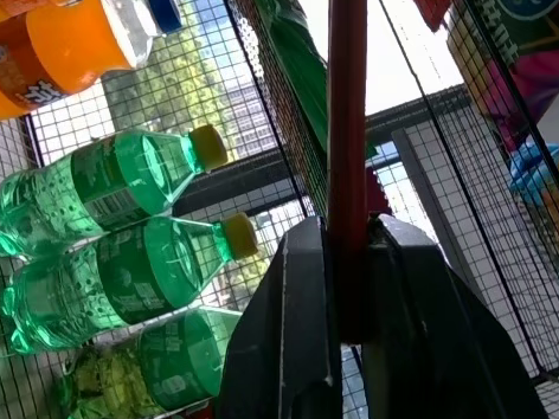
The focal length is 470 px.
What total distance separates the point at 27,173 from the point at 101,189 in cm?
5.8

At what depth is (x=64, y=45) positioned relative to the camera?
28.7 cm

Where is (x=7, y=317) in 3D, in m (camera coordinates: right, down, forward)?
(-0.164, 0.065, 0.289)

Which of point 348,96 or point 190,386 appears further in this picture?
point 190,386

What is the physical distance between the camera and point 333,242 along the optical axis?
8.4 cm

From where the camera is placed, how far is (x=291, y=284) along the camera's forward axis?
0.072 metres

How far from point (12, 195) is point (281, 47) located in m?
0.233

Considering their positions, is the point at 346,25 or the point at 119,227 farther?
the point at 119,227

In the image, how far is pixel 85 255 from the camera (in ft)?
0.953

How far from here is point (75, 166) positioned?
0.972ft

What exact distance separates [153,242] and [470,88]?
0.242m

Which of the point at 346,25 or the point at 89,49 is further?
the point at 89,49

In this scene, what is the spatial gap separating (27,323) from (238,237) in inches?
5.22

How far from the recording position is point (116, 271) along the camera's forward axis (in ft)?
0.917

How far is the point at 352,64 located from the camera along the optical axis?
0.258 feet

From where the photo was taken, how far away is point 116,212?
0.299 meters

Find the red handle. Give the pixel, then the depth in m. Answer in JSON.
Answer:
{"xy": [346, 141], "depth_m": 0.081}

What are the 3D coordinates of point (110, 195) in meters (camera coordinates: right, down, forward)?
(-0.105, -0.009, 0.294)
